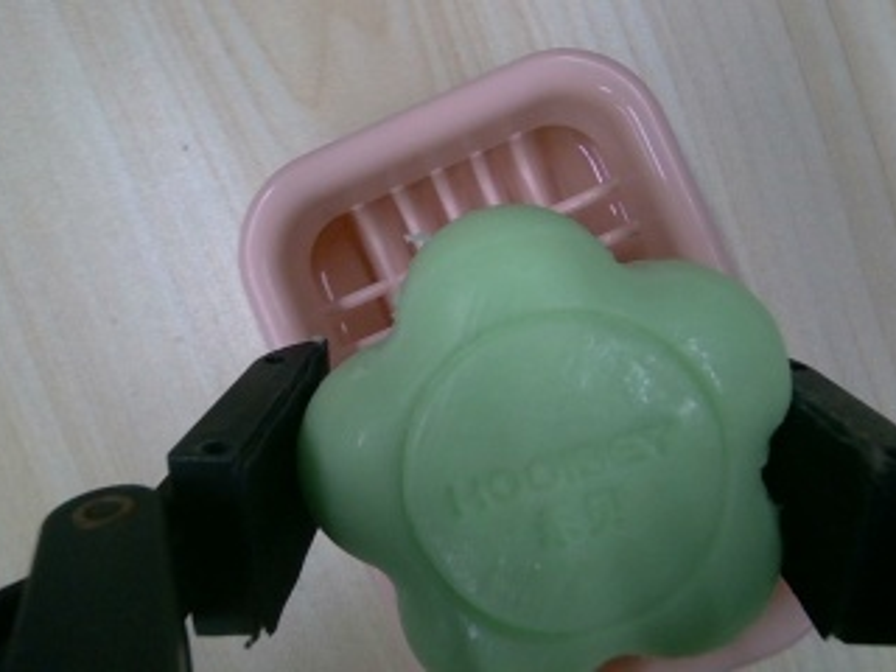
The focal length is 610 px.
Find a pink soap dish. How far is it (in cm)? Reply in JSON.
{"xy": [550, 135], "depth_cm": 12.6}
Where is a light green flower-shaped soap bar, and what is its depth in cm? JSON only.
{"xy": [533, 441], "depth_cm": 6.7}
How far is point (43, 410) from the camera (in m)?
0.149
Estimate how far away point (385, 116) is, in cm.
14.3
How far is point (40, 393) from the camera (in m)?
0.149
